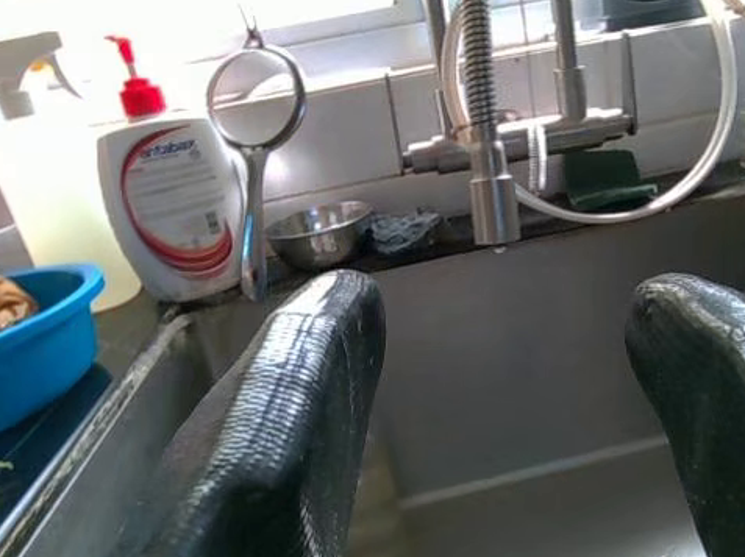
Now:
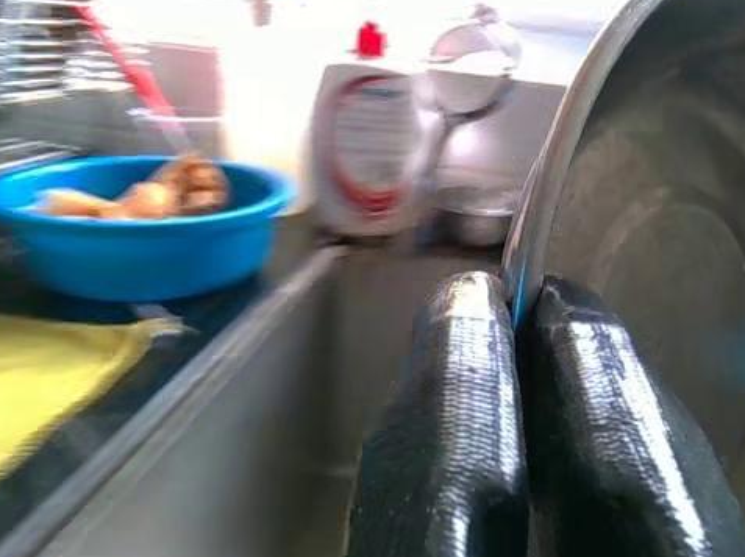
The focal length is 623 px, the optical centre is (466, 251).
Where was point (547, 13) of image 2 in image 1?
[323, 20]
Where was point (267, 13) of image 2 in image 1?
[25, 101]
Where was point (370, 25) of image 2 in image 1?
[132, 84]
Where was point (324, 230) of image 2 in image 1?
[162, 304]
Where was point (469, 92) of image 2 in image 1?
[267, 120]
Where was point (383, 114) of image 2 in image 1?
[180, 169]
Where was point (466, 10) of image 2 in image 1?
[234, 39]
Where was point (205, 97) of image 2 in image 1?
out of view
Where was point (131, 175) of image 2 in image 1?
out of view
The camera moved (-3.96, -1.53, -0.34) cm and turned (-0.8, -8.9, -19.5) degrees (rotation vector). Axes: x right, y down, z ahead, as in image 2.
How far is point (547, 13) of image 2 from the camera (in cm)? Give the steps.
Same point in image 1: (323, 20)
Lens distortion: small
With the camera's turn undone = (323, 20) rotated by (0.8, 8.9, 19.5) degrees = (505, -5)
Parallax in x = 505 - 547 = -42 px
Pixels from centre = 505 - 466 = 39 px
Depth = (focal length · move right - pixels from centre · move ahead) / parallax = (623 · (-3.96) - 39 · (-0.34)) / (-42) = (-2467.08 - (-13.26)) / (-42) = -2453.82 / (-42) = 58.4 cm
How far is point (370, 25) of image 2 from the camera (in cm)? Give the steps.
Same point in image 1: (132, 84)
Lens distortion: small
With the camera's turn undone = (132, 84) rotated by (0.8, 8.9, 19.5) degrees = (315, 4)
Parallax in x = 315 - 370 = -55 px
Pixels from centre = 315 - 466 = -151 px
Depth = (focal length · move right - pixels from centre · move ahead) / parallax = (623 · (-3.96) - (-151) · (-0.34)) / (-55) = (-2467.08 - 51.34) / (-55) = -2518.42 / (-55) = 45.8 cm
